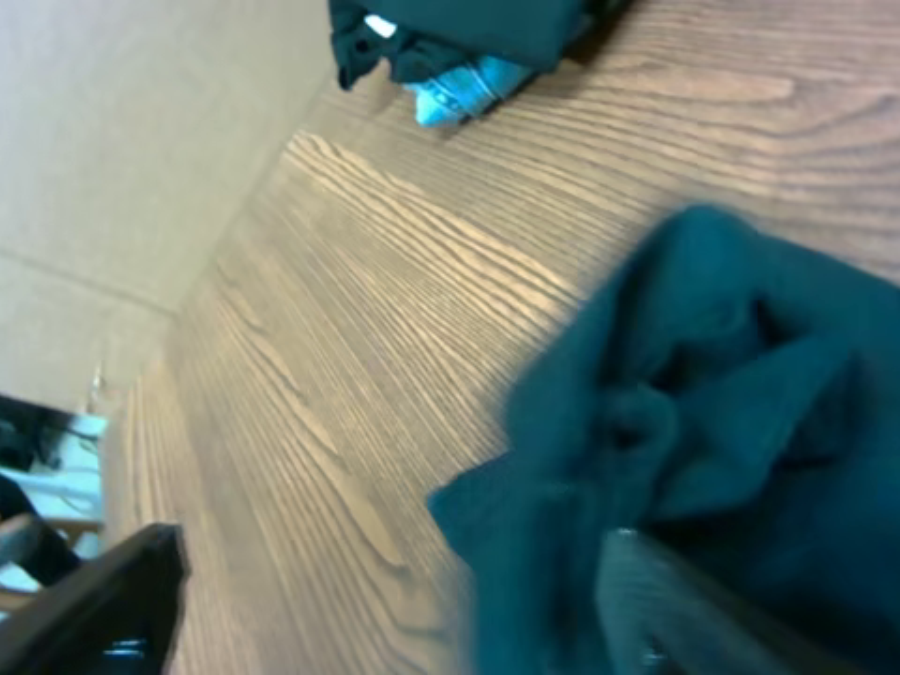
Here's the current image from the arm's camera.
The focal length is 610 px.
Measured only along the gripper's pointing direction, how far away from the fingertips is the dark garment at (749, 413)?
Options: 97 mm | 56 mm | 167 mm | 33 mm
97 mm
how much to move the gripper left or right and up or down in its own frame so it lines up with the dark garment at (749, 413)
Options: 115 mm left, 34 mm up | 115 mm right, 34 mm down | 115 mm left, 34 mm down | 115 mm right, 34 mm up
115 mm right, 34 mm down
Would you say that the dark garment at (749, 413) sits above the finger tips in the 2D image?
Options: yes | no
yes
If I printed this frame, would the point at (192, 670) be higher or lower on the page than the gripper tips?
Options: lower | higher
lower
